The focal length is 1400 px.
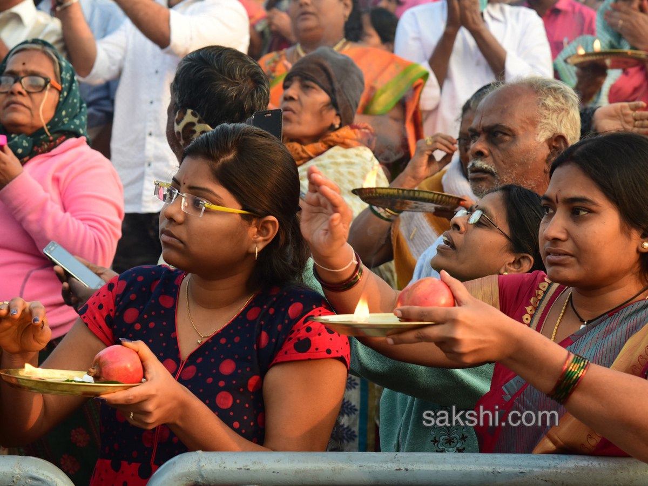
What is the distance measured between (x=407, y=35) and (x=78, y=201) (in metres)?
3.86

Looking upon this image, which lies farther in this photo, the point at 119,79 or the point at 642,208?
the point at 119,79

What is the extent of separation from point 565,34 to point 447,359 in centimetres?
621

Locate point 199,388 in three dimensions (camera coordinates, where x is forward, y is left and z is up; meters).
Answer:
(3.49, 0.31, -0.36)

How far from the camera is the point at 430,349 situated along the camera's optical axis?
3.65 meters

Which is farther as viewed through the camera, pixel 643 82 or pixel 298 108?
pixel 643 82

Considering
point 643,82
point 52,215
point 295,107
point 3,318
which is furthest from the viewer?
point 643,82

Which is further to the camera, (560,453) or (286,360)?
(286,360)

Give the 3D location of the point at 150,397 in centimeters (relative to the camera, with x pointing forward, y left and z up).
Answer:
(278, 35, -31)

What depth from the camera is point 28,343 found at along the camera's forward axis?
11.1 feet

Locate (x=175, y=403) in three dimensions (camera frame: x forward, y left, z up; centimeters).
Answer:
(294, 31, -34)

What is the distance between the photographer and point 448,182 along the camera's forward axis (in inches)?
278

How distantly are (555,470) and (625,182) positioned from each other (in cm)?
95

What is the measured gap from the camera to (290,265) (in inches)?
155

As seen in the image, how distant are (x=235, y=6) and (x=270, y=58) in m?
0.41

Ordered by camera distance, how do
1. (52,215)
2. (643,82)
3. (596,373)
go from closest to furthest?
1. (596,373)
2. (52,215)
3. (643,82)

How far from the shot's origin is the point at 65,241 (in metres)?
5.66

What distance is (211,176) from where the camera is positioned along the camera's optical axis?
3.72 metres

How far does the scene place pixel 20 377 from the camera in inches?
101

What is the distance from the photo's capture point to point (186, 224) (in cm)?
363

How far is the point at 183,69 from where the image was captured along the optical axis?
5.23 m

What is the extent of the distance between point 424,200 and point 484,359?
262 cm

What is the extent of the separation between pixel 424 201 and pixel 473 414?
1.36 meters
